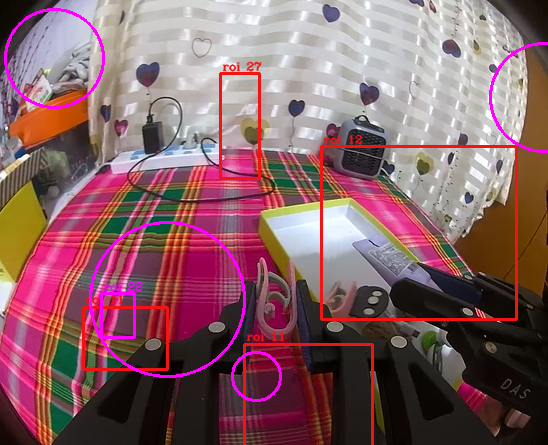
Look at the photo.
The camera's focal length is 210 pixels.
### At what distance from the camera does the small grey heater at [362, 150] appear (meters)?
0.411 m

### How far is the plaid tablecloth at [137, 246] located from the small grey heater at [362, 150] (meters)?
0.452 m

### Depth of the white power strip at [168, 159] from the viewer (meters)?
0.375 m

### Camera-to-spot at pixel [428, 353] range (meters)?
0.138 m

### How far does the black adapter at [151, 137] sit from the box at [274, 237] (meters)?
0.355 m

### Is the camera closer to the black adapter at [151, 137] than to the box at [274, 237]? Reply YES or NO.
NO

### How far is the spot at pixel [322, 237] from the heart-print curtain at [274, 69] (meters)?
0.382 m

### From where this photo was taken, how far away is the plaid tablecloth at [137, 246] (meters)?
0.220 m

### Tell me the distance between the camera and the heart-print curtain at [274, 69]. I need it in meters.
0.362 m

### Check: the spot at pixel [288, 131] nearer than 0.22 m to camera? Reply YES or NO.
NO

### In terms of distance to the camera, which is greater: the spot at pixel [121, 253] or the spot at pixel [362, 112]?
The spot at pixel [362, 112]

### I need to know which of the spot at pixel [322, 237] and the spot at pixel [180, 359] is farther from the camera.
The spot at pixel [322, 237]

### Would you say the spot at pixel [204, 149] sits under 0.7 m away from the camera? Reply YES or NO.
YES

